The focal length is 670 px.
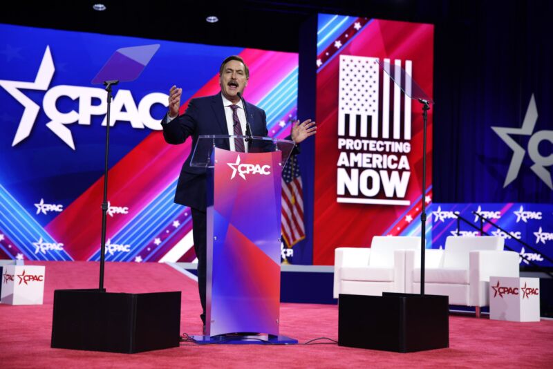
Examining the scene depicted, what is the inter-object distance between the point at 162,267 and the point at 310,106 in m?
2.95

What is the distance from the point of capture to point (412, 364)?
2699 mm

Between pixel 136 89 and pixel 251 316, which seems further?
pixel 136 89

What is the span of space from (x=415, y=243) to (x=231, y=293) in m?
4.42

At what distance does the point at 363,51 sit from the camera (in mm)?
9133

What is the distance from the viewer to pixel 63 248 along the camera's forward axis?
931 cm

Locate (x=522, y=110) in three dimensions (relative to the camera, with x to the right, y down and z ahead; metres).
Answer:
(3.75, -1.13, 10.18)

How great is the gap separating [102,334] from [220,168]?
2.94ft

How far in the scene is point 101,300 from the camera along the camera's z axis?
2824mm

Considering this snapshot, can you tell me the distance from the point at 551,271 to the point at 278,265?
6326 mm

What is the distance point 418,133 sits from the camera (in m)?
9.16

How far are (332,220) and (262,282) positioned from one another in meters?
5.83

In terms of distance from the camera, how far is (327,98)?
8.95m

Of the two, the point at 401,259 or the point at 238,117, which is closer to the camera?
the point at 238,117

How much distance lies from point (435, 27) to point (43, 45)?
5721mm

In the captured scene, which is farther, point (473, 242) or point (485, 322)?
point (473, 242)

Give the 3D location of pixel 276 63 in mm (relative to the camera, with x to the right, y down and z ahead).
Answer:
(-5, -1851, 10195)

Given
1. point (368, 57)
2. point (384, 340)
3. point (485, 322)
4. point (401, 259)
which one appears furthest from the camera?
point (368, 57)

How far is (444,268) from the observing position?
6.50 m

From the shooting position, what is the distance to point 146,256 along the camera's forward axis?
9.63 metres

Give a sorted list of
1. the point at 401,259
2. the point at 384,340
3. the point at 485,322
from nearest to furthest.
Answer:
1. the point at 384,340
2. the point at 485,322
3. the point at 401,259

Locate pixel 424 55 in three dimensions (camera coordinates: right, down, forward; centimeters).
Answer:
(207, -181, 938)

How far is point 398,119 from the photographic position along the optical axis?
905 centimetres
